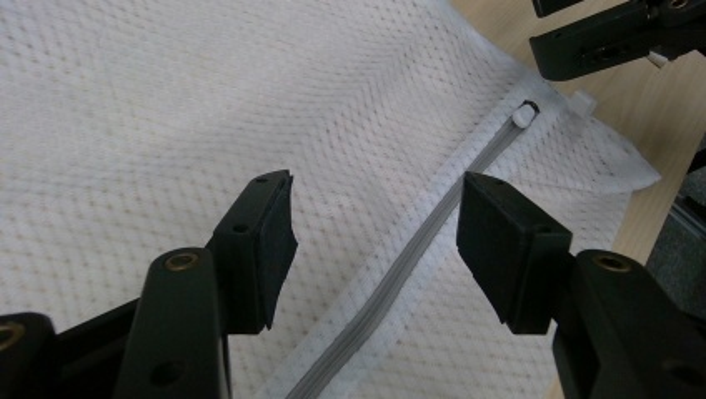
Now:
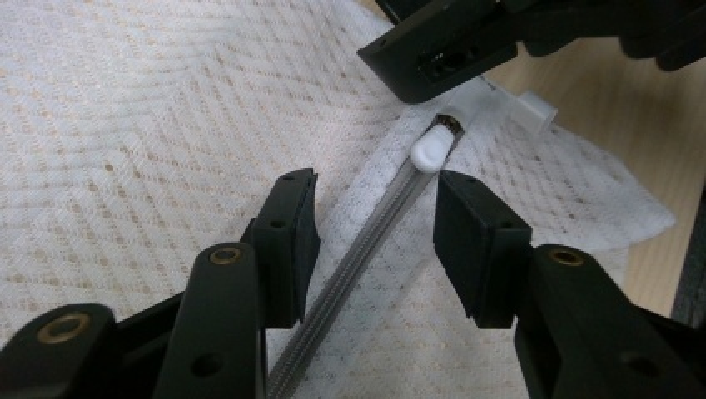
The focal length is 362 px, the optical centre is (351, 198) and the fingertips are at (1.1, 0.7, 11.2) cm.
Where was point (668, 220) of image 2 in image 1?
[657, 177]
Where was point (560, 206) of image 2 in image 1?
[591, 165]
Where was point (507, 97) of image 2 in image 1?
[564, 98]
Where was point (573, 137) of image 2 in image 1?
[603, 126]
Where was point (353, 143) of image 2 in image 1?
[474, 111]
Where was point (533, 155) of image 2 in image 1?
[577, 133]
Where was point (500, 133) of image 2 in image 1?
[559, 117]
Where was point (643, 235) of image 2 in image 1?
[641, 185]
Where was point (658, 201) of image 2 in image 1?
[652, 167]
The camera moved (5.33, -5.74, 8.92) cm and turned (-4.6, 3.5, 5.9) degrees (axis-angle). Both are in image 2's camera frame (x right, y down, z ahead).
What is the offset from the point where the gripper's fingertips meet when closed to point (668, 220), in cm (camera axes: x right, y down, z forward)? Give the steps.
In image 1: (657, 177)
Lens distortion: small
With the camera's turn undone = (657, 177) rotated by (4.6, -3.5, -5.9) degrees = (619, 120)
Disparity in y = 120 − 220 = -100 px
Pixels from centre = 120 − 198 = -78 px
Depth = (focal length × move down − pixels from centre × move ahead) / disparity = (362 × (-5.74) − (-78) × 8.92) / (-100) = (-2077.88 − (-695.76)) / (-100) = -1382.12 / (-100) = 13.8 cm
Right of the camera ≈ 12.3 cm
Down from the camera ≈ 0.8 cm
From the fingertips = (right, down, depth) − fingertips = (12.3, 0.8, 13.8) − (1.1, 0.7, 11.2) = (11.2, 0.1, 2.6) cm
Would the fingertips close on that exact spot? no
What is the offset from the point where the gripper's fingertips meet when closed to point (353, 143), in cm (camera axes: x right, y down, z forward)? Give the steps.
In image 1: (474, 111)
Lens distortion: small
With the camera's turn undone = (474, 111) rotated by (4.6, -3.5, -5.9) degrees = (441, 70)
Disparity in x = 441 − 353 = 88 px
Pixels from centre = 441 − 351 = 90 px
Depth = (focal length × move right − pixels from centre × move ahead) / disparity = (362 × 5.33 − 90 × 8.92) / 88 = (1929.46 − 802.8) / 88 = 1126.66 / 88 = 12.8 cm
Right of the camera = (x − centre x) × depth / focal length = (353 − 351) × 12.8 / 362 = 0.1 cm
Down from the camera = (y − centre y) × depth / focal length = (143 − 198) × 12.8 / 362 = -1.9 cm
From the fingertips = (right, down, depth) − fingertips = (0.1, -1.9, 12.8) − (1.1, 0.7, 11.2) = (-1.0, -2.6, 1.6) cm
Would the fingertips close on that exact spot? no
